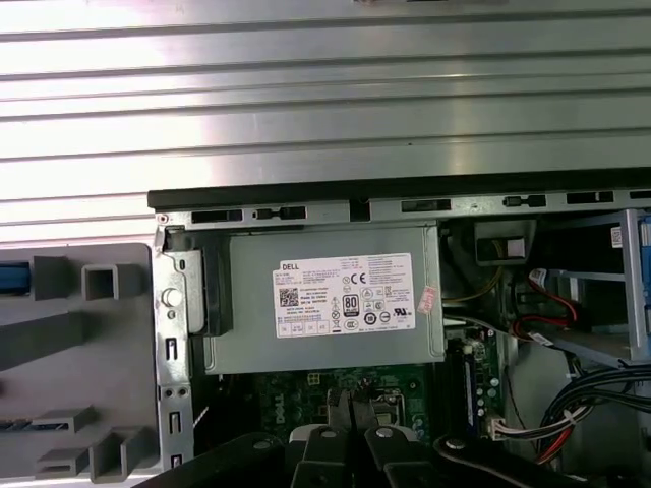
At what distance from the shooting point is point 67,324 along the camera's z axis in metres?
0.347

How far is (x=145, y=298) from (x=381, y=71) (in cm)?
31.0

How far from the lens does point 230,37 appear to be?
15.11 inches

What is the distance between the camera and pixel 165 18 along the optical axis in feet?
1.255

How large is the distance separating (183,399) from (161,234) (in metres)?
0.086

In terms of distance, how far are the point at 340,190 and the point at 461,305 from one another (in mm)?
214

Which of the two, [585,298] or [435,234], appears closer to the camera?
[435,234]

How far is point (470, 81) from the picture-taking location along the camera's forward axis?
0.389 meters

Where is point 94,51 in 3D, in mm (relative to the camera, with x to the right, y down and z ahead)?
(-222, -189, 381)

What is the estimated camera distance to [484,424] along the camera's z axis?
0.344 meters

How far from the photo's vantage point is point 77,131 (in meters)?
0.379

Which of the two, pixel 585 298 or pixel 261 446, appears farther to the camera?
pixel 585 298

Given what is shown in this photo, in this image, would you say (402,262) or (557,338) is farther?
(557,338)

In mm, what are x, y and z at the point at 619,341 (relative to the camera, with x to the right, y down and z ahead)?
(191, 60, 258)

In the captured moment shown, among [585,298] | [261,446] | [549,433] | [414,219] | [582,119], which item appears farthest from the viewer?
[582,119]

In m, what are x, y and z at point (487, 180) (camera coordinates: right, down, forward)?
(0.087, -0.037, 0.216)

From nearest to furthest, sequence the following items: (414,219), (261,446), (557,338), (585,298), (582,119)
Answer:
1. (261,446)
2. (414,219)
3. (557,338)
4. (585,298)
5. (582,119)

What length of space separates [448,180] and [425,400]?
0.746 feet

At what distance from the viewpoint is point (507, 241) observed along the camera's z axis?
9.10 inches

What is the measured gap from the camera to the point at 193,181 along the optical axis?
0.380 meters

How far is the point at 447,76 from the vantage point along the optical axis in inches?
15.29

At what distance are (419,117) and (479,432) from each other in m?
0.289

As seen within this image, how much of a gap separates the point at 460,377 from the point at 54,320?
34.9 cm
